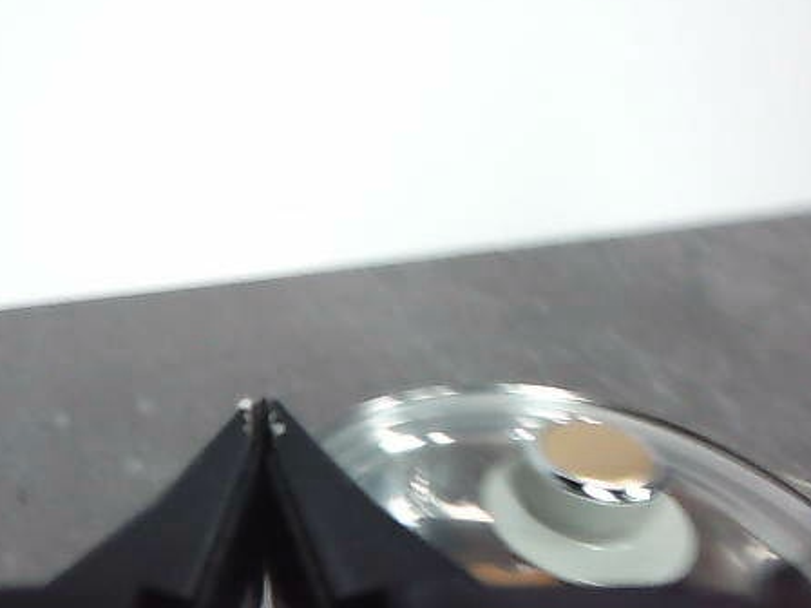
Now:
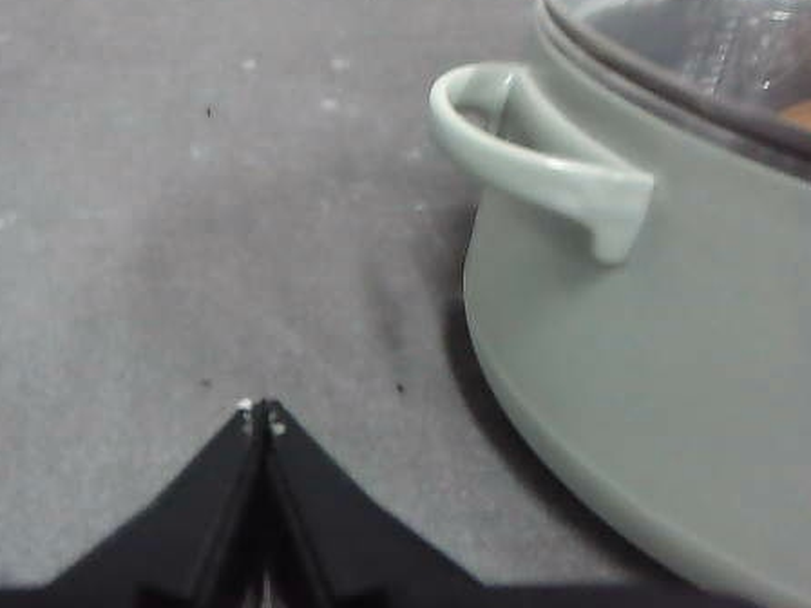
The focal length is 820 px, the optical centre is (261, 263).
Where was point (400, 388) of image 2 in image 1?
out of view
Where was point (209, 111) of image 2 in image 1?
[16, 489]
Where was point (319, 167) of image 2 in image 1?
hidden
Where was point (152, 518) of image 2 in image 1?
on the gripper
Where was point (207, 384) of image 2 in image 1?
out of view
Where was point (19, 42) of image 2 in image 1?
out of view
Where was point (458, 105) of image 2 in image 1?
out of view
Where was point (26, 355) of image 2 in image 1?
out of view
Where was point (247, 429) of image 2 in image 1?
on the gripper
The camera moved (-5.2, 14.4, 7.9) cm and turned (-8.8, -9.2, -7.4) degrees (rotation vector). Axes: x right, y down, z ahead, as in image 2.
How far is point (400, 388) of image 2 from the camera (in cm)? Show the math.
Same point in image 1: out of view, so can't triangulate
Depth by eye ≈ 30.9 cm
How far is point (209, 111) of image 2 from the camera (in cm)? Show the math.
Same point in image 1: (16, 489)
Lens distortion: small
With the camera's turn undone = (16, 489) rotated by (8.8, 9.2, 7.4) degrees = (141, 330)
Shift in y = 330 - 111 = 219 px
Pixels from centre = 330 - 263 = 67 px
Depth = (focal length · move down - pixels from centre · move ahead) / shift = (820 · 14.4 - 67 · 7.9) / 219 = (11808 - 529.3) / 219 = 11278.7 / 219 = 51.5 cm
